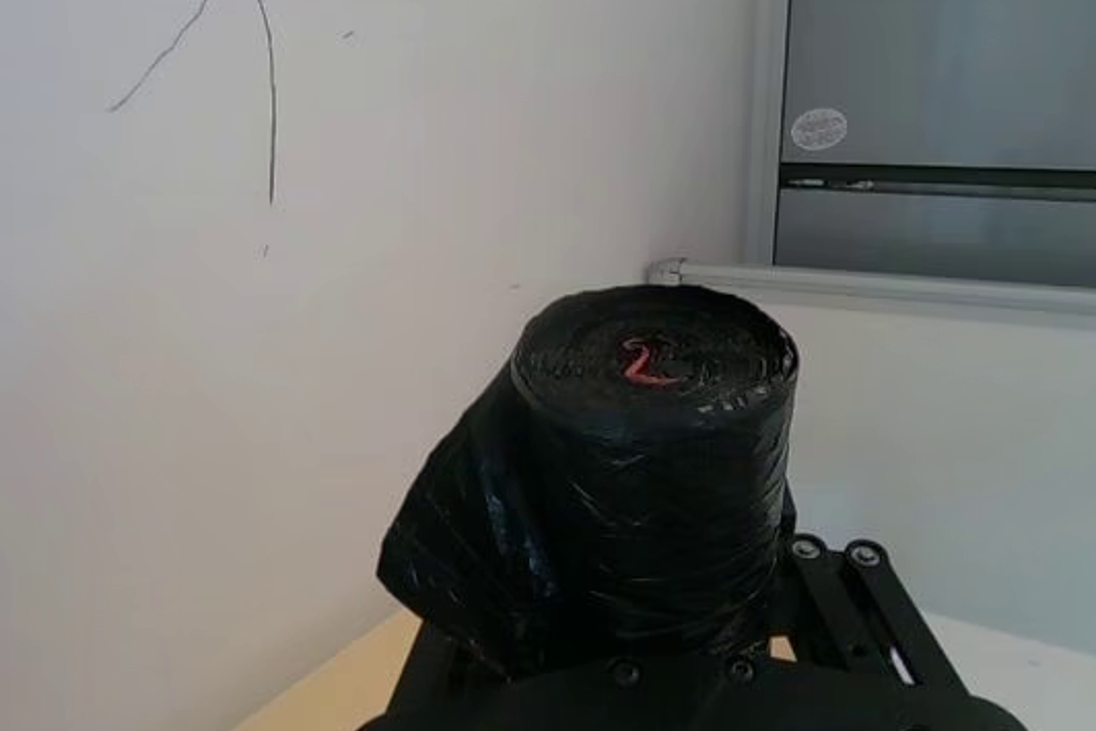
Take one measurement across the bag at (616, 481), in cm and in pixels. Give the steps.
Real span ≈ 5.6 cm
Edge pixels: (427, 463), (784, 498)
Span in pixels = sqrt((784 - 427)^2 + (498 - 463)^2) = 359 px
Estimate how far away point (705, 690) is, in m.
0.115
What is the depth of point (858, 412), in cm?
66.2
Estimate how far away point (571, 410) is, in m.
0.110
